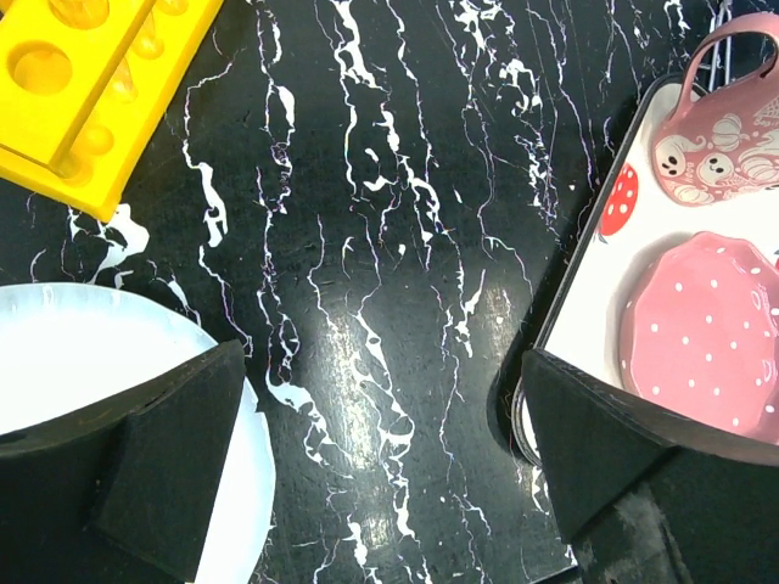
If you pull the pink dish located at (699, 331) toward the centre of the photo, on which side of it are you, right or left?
Left
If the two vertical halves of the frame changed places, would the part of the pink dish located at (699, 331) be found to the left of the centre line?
Yes
